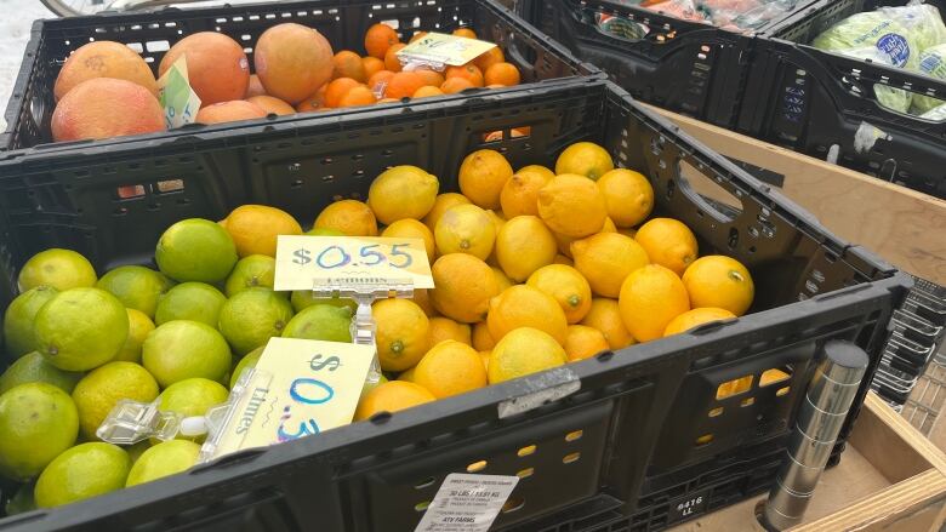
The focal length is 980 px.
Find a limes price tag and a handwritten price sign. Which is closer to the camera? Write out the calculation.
Limes price tag: at (297, 393), depth ≈ 61.6 cm
Handwritten price sign: at (349, 261), depth ≈ 76.2 cm
Compare the depths: 61.6 < 76.2
Closer to the camera: limes price tag
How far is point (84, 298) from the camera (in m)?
0.65
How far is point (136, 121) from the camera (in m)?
0.89
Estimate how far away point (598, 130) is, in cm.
95.8
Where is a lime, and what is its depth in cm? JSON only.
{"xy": [83, 474], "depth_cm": 58.8}
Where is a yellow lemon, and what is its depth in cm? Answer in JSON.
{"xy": [608, 261], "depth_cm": 77.8}
